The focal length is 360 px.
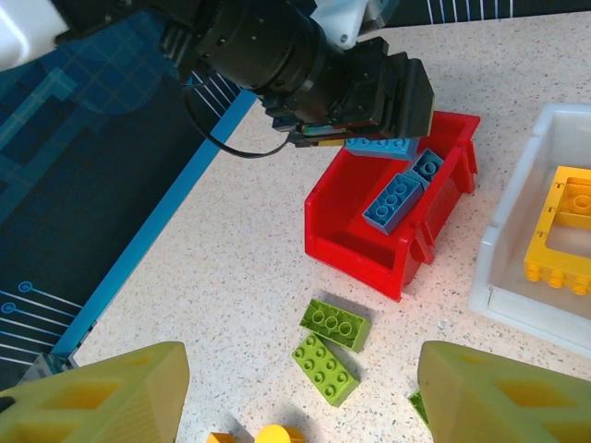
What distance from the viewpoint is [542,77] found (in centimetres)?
40.9

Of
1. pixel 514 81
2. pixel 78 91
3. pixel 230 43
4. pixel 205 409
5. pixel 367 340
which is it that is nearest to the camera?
pixel 230 43

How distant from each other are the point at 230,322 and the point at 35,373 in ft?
1.232

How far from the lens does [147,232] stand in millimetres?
636

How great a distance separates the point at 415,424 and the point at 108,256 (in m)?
0.553

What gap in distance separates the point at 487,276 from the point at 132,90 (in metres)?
0.578

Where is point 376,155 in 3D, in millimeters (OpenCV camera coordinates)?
(71, -63, 324)

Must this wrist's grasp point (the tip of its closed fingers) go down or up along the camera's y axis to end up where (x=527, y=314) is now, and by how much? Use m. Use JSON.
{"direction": "down", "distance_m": 0.032}

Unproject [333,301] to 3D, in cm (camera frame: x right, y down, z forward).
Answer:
(4.0, 8.2, 39.1)

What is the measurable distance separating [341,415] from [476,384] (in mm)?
300

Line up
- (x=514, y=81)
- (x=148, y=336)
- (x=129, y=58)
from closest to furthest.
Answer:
(x=514, y=81) < (x=148, y=336) < (x=129, y=58)

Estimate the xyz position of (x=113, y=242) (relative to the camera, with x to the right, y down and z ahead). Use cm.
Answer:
(-32.2, 3.0, 63.0)

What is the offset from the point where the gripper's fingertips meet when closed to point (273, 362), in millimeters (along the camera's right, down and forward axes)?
(-26, 113, 294)

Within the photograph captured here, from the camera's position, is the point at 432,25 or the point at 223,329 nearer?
the point at 223,329

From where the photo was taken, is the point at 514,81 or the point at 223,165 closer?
the point at 514,81

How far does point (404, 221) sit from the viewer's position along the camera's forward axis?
1.301 feet

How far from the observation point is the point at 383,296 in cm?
36.8

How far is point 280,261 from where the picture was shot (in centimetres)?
45.3

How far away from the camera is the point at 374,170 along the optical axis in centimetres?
42.9

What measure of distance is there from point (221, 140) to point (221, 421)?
1.552ft

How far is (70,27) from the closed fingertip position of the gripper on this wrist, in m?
0.153

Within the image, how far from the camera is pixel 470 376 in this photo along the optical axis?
69mm

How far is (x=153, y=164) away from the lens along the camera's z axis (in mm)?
646

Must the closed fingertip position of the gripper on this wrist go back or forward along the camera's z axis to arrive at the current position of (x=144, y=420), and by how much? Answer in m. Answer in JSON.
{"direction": "back", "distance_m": 0.024}

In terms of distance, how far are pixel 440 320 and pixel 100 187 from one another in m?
0.545

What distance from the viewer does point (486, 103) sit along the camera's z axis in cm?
42.8

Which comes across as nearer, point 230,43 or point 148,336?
point 230,43
